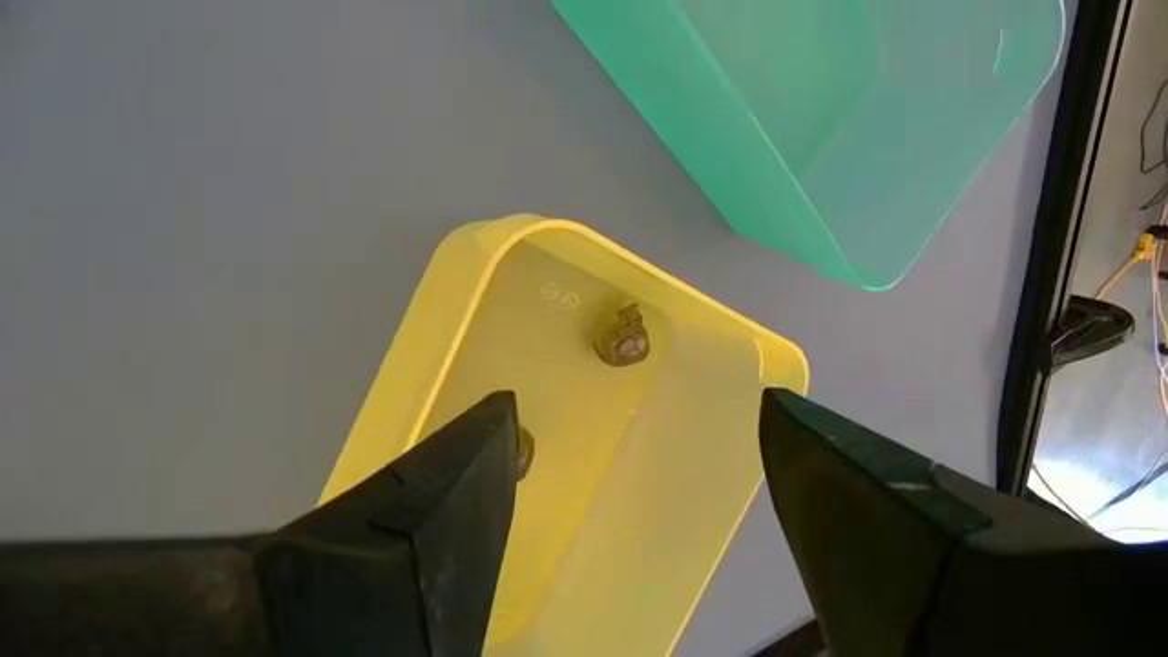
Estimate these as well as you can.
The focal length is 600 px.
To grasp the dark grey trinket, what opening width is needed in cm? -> About 1.9 centimeters
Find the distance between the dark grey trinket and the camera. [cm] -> About 22.4 centimeters
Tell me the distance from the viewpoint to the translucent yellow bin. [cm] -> About 23.8 centimeters
